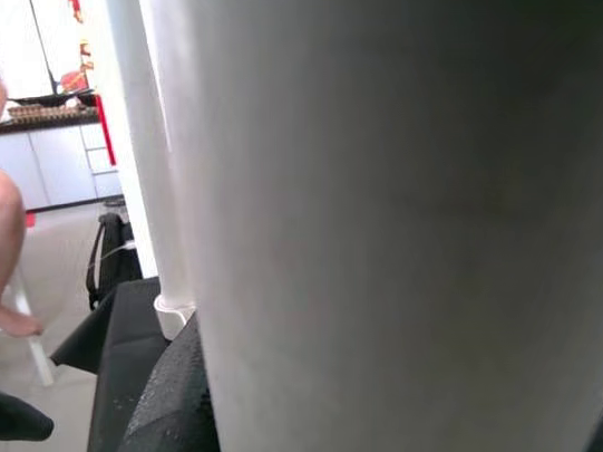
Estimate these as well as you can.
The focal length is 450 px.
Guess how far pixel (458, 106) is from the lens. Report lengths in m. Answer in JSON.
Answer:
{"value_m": 0.037}
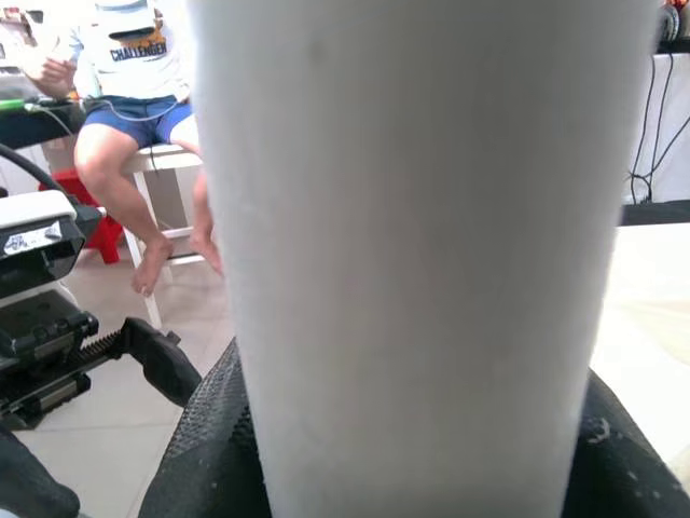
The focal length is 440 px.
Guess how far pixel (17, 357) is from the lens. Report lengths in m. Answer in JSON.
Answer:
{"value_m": 0.188}
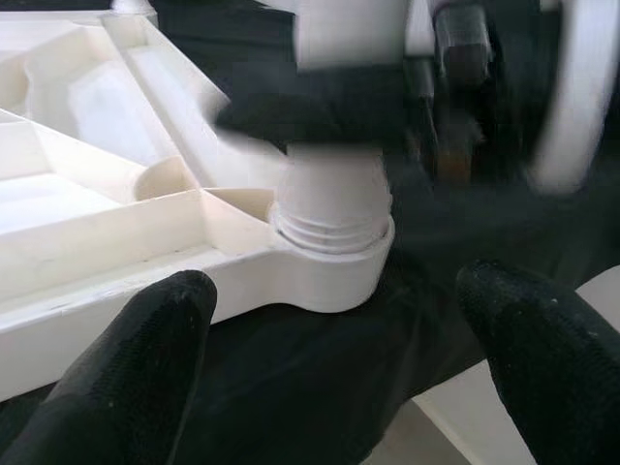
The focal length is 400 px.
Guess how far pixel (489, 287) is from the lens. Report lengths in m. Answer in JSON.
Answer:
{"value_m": 0.086}
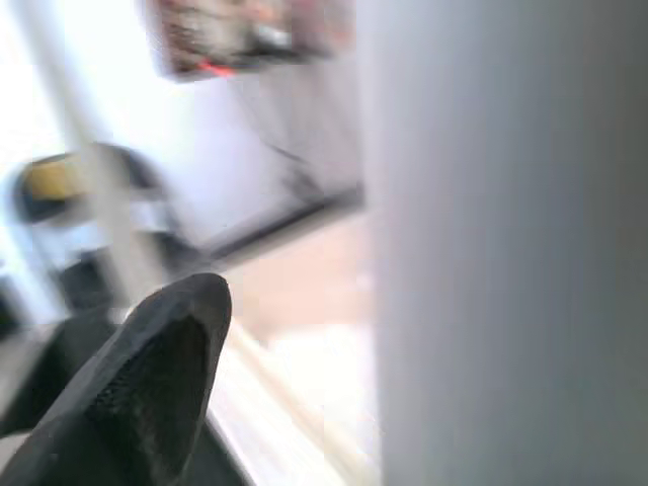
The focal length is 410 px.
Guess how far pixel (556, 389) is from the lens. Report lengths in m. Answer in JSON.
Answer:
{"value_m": 0.061}
